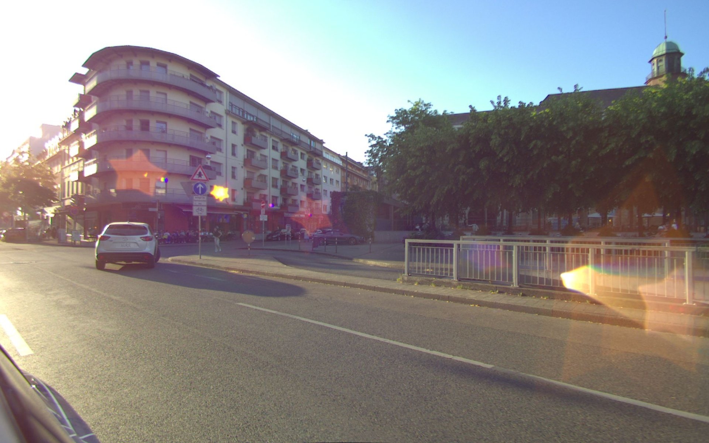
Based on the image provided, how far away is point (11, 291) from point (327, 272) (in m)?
8.18

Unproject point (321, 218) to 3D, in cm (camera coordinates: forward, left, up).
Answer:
(7168, 543, 32)

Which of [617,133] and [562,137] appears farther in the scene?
[562,137]

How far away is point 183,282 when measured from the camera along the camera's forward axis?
10.3 meters

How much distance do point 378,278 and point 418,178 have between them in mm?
9216

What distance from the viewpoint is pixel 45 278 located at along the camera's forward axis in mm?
10643

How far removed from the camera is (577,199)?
16965 mm

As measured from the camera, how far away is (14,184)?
4265 centimetres

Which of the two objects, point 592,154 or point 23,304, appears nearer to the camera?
point 23,304

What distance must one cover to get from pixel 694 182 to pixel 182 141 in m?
37.9

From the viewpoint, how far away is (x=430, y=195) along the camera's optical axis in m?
19.0

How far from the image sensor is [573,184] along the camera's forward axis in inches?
645

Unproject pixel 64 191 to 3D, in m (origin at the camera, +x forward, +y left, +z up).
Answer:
(51.60, 39.81, 4.00)

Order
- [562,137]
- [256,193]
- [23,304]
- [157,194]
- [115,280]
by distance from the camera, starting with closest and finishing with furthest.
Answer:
1. [23,304]
2. [115,280]
3. [562,137]
4. [157,194]
5. [256,193]

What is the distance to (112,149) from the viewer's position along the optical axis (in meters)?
36.6

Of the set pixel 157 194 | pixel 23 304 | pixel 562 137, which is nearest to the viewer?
pixel 23 304

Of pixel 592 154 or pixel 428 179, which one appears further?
pixel 428 179

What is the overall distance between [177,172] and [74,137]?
21945mm

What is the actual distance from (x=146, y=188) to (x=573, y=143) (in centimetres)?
3436

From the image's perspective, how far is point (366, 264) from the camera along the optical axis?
52.4 feet

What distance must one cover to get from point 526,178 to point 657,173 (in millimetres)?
4746

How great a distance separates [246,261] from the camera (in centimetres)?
1614

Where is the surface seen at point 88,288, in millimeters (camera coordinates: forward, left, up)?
(8950, 6337, -1600)
